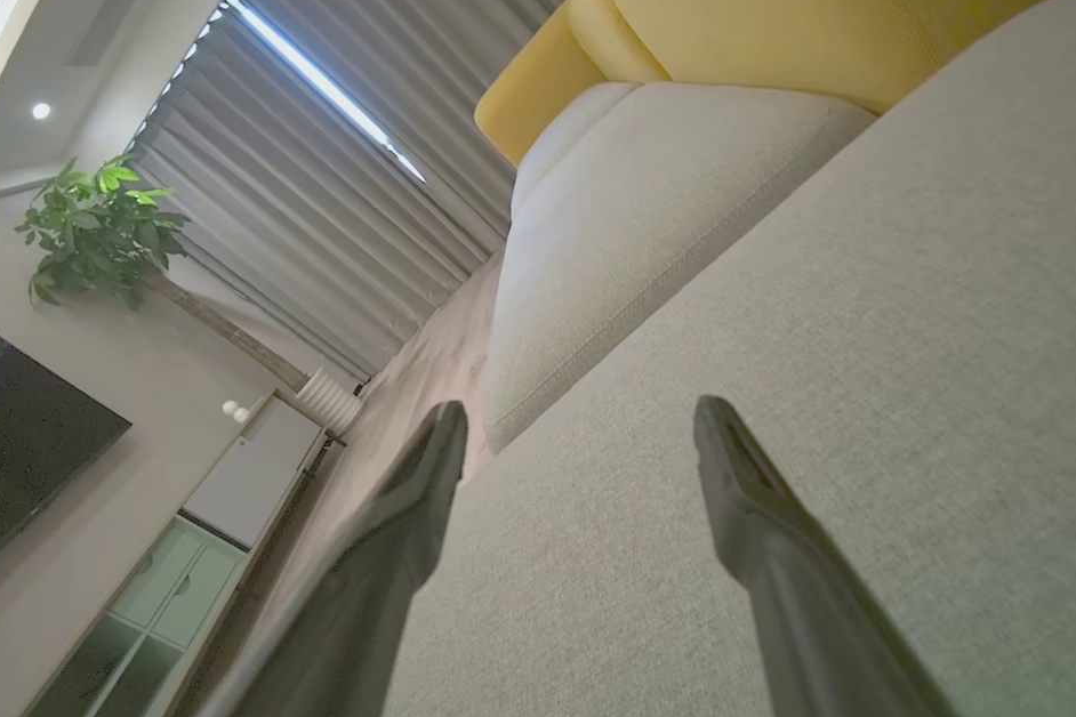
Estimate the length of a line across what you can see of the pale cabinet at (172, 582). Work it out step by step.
Actual size ≈ 33.8 cm
Endpoints: (139, 559), (219, 615)
Apparent size = sqrt((219 - 139)^2 + (615 - 559)^2) = 98 px
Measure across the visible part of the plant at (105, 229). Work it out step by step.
Actual size ≈ 74.8 cm
Endpoints: (21, 224), (180, 234)
Apparent size = sqrt((180 - 21)^2 + (234 - 224)^2) = 159 px
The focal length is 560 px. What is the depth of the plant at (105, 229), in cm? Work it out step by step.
Distance from the camera = focal length * actual size / apparent size = 560 * 74.8 / 159 = 263.4 cm
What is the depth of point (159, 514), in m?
2.412
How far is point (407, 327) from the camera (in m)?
3.938
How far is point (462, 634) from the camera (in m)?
0.314
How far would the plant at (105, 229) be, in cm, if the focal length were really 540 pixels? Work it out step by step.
Distance from the camera = focal length * actual size / apparent size = 540 * 74.8 / 159 = 254.0 cm
